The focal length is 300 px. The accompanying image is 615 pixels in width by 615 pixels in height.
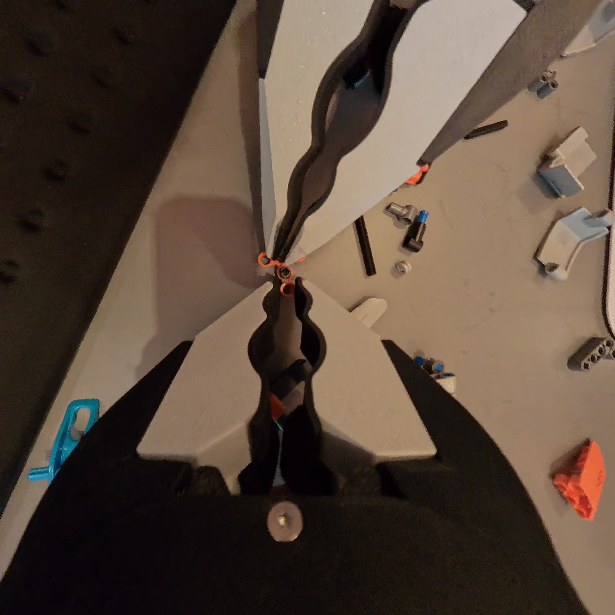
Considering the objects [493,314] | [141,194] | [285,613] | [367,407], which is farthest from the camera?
[493,314]

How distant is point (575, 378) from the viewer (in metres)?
0.203

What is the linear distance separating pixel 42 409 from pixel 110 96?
0.132 metres

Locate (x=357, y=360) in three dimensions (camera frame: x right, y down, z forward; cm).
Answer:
(1.4, 1.5, 8.8)

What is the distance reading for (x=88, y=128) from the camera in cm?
11.8

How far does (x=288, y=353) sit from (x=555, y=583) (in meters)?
0.118

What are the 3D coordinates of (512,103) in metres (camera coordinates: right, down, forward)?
(0.130, -0.130, 0.207)

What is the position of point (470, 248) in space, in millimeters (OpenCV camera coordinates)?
(97, -35, 190)

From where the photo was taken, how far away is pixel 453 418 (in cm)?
7.3

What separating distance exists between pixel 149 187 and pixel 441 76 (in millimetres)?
123

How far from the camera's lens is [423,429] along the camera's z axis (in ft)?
0.231

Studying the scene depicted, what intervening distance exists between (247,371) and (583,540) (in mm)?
249

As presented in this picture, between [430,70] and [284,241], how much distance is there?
7.3cm

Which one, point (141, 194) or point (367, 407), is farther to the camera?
point (141, 194)

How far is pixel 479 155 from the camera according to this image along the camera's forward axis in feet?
0.645

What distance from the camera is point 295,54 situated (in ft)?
0.314

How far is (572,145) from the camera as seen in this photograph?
0.199 m

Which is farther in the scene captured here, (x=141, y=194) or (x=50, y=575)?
(x=141, y=194)

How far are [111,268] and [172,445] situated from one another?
10.3cm

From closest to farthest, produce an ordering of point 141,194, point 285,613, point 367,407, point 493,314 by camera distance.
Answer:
point 285,613, point 367,407, point 141,194, point 493,314

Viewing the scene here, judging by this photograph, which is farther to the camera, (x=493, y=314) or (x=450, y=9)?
(x=493, y=314)

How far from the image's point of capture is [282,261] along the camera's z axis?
140 millimetres

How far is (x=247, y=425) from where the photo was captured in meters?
0.067
